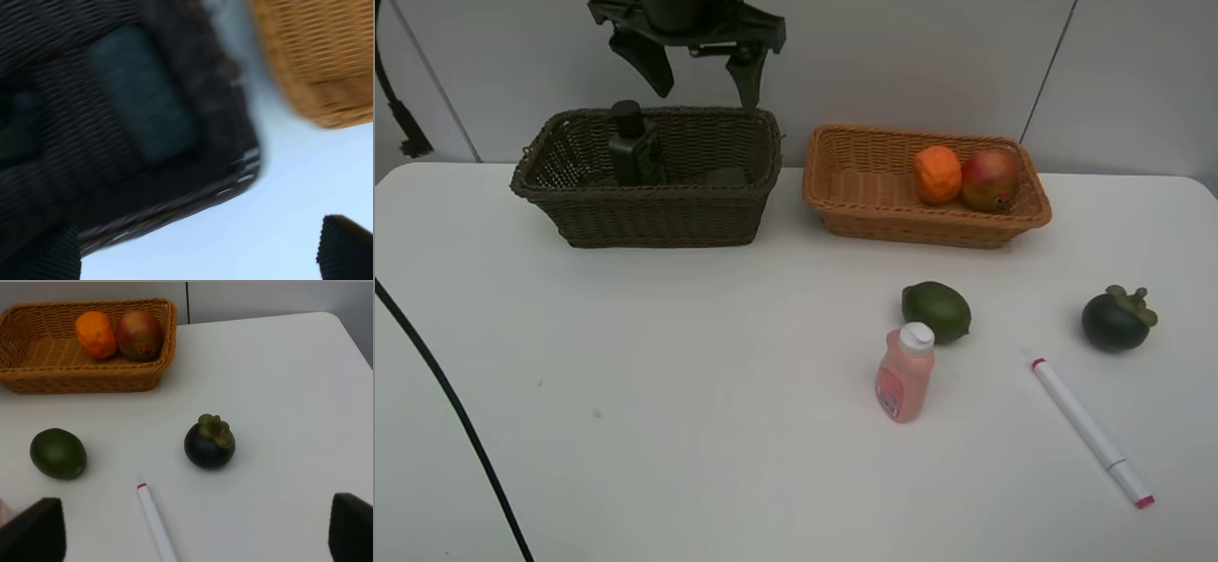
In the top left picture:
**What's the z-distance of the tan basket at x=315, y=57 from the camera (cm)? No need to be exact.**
31

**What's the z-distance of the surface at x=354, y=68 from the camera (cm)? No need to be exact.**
31

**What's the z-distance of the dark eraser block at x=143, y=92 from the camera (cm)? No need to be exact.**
32

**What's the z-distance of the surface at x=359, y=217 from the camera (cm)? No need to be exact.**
34

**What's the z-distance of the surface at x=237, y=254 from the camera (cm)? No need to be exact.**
34

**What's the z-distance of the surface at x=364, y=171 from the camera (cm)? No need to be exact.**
34

